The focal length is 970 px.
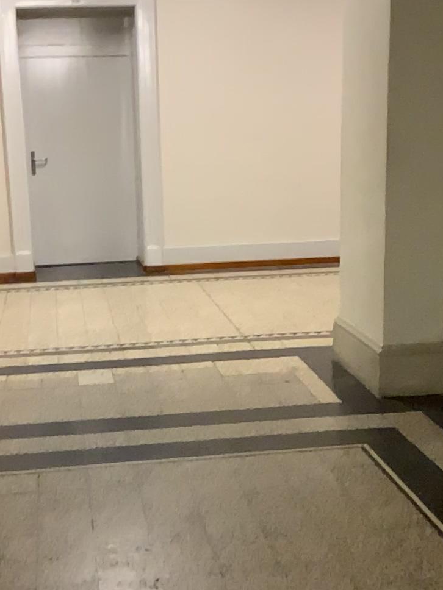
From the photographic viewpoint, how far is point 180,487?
12.6 feet

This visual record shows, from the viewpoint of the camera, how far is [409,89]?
4802 millimetres

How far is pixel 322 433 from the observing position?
445 centimetres

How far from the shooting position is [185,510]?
143 inches

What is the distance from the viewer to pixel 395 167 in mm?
4890

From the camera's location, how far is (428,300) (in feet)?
16.1

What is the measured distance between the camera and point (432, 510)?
3607 mm

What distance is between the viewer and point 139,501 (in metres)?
3.72

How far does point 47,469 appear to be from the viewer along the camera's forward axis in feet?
13.3
